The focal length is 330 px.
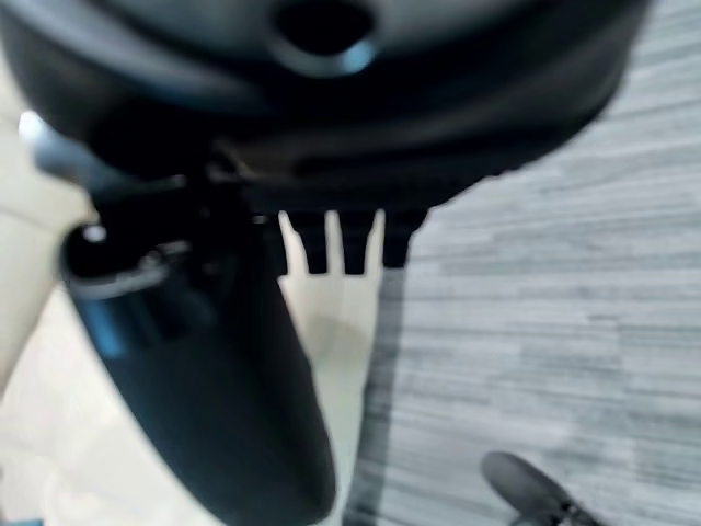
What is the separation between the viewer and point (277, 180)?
0.063m

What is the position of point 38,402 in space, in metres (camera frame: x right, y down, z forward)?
(-0.490, 0.202, 0.519)

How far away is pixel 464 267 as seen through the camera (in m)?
0.715

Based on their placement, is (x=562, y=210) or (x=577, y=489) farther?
(x=562, y=210)

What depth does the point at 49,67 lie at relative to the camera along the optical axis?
0.044 metres

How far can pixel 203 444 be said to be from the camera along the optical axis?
86 mm

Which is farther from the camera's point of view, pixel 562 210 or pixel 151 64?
pixel 562 210

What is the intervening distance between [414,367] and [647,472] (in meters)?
0.373

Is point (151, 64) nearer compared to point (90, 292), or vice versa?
point (151, 64)

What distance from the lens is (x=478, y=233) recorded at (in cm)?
73.3

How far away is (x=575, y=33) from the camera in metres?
0.040

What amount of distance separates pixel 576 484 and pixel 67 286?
66.5 centimetres

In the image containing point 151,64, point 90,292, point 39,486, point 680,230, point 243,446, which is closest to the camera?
point 151,64

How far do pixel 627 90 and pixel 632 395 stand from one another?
632 mm

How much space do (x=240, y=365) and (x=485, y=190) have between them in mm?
797

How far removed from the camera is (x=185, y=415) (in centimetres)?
7.9

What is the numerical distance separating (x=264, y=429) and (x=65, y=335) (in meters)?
0.665

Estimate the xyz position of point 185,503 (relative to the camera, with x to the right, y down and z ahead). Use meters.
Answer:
(-0.165, 0.230, 0.334)

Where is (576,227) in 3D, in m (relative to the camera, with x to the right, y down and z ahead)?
(0.442, -0.093, 0.644)

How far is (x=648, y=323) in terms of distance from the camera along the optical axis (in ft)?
1.748

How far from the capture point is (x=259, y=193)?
0.229 feet

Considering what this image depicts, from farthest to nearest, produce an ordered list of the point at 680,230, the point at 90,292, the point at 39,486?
the point at 680,230
the point at 39,486
the point at 90,292

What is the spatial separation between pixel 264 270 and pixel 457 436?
2.049 ft
